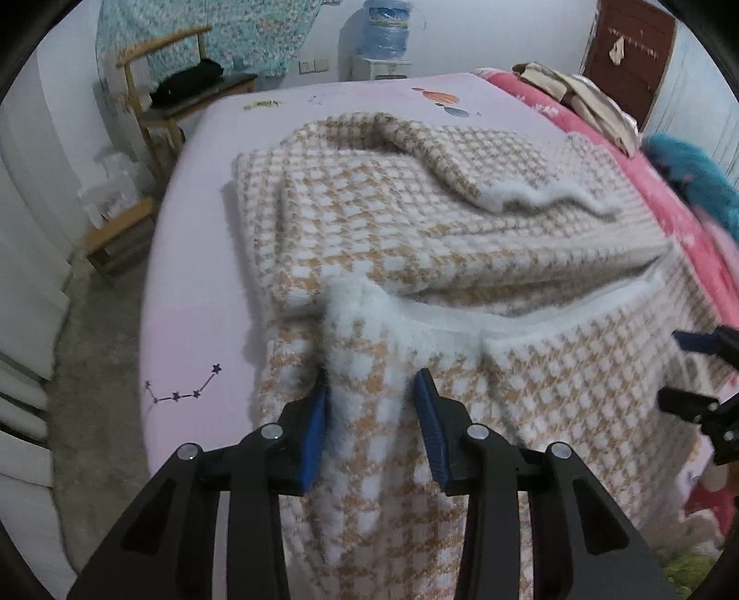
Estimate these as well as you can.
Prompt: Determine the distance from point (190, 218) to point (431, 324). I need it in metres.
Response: It's about 0.209 metres.

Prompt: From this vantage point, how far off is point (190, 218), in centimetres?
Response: That's 19.5 centimetres.

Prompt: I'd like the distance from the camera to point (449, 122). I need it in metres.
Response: Looks like 0.314 metres.

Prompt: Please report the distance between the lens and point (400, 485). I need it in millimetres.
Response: Approximately 102 millimetres.

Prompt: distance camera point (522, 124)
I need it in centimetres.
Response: 33.2 centimetres, roughly.

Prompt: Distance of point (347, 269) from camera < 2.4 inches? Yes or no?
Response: no

